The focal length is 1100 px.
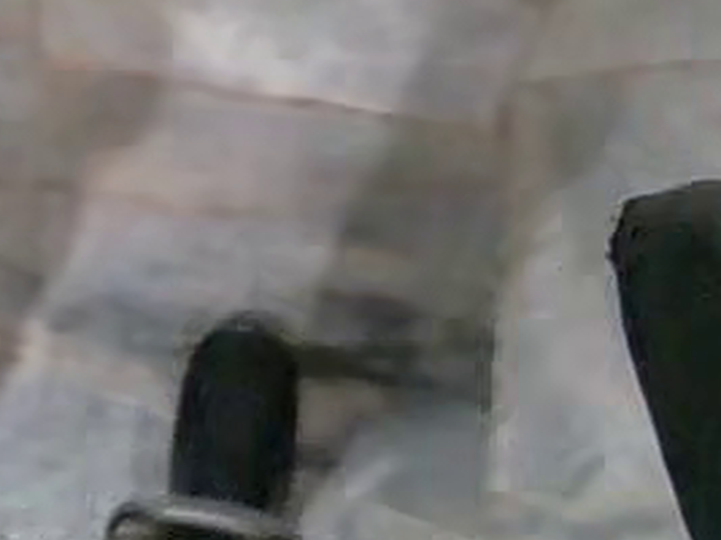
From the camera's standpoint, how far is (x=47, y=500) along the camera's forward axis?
633 millimetres

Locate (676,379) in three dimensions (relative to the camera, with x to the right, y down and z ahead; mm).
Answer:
(25, 9, 97)

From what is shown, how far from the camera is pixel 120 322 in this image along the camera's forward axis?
634mm

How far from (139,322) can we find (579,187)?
0.266 meters

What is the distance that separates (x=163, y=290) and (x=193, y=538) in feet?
1.121

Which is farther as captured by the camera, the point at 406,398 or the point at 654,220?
the point at 406,398

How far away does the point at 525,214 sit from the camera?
2.165 feet

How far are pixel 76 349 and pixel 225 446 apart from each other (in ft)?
0.382

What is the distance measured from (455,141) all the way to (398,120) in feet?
0.114

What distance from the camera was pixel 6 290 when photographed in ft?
2.047

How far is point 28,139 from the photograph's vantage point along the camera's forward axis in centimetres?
62.1

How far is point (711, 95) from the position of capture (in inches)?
26.33

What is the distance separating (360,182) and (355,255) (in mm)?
42

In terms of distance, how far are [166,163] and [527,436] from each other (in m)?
0.260

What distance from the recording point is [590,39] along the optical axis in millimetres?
659

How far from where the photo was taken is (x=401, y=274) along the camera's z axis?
0.653m

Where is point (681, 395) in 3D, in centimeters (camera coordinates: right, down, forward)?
(2.6, 1.0, 9.7)

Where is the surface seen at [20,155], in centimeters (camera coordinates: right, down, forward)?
(-19.8, -6.6, 62.1)

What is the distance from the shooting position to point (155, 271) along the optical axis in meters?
0.635

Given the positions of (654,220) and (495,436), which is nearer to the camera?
(654,220)
